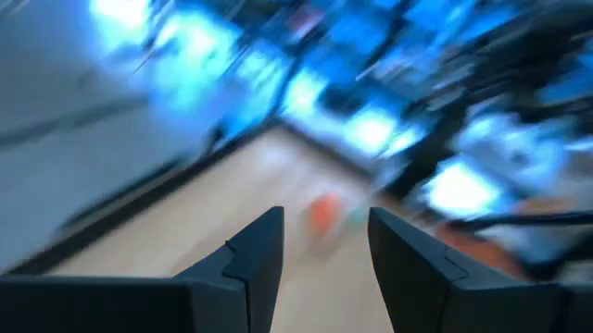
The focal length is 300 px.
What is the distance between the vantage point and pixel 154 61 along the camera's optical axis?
9.630 ft

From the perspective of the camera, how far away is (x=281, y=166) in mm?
706

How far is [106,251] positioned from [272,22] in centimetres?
199.4

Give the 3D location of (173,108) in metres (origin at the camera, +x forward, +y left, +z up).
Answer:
(2.391, 1.006, 0.487)

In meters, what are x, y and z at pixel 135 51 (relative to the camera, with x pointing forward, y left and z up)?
(2.946, 1.624, 1.174)

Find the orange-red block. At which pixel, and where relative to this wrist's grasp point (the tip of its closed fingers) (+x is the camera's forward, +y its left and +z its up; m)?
[322, 213], offset (0.495, -0.037, -0.069)

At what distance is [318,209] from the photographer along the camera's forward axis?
602 mm

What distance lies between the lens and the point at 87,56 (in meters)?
2.55

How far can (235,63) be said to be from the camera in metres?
3.10

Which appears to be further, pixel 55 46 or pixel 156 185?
pixel 55 46

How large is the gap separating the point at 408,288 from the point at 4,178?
1.99m

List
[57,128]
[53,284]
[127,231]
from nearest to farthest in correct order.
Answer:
[53,284] < [127,231] < [57,128]

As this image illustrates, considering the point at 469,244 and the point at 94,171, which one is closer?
the point at 469,244

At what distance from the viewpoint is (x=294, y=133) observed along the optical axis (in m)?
0.82

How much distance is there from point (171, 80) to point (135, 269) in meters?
2.67

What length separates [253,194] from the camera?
23.56 inches

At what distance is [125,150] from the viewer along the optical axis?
1.86 m

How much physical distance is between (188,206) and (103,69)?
102.87 inches
